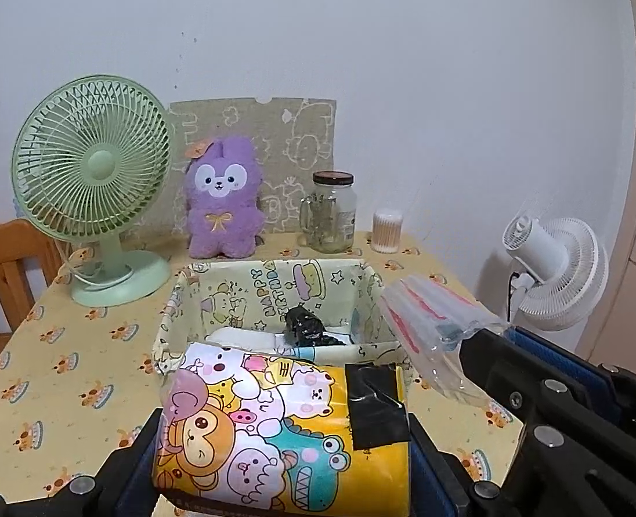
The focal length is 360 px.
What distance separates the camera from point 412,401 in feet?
1.056

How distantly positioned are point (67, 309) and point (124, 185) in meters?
0.220

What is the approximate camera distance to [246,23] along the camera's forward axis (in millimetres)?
559

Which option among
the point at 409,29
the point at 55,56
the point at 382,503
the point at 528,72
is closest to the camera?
the point at 382,503

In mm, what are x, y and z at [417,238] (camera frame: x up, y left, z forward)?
(52, -233, 818)

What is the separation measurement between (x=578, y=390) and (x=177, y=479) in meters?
0.112

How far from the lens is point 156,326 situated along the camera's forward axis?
413mm

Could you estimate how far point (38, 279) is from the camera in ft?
2.037

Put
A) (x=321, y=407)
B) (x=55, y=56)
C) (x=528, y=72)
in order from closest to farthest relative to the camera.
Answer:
(x=321, y=407) → (x=55, y=56) → (x=528, y=72)

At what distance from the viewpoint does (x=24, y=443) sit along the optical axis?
0.217m

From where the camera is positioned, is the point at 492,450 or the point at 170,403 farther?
the point at 492,450

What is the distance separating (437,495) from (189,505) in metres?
0.066

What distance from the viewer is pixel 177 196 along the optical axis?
65.9 cm

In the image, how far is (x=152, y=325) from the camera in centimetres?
41.6

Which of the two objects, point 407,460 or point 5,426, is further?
point 5,426

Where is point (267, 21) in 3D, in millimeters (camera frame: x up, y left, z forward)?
(457, 79, 567)

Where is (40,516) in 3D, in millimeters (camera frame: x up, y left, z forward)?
(-56, 63, 46)

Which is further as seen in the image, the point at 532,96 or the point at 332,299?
the point at 532,96

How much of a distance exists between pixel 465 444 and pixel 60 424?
386 millimetres

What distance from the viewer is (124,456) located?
7.3 centimetres

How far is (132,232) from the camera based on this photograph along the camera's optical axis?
0.661m

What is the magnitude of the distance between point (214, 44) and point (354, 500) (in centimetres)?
70.3

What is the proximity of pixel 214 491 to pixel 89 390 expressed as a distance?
31.5 cm
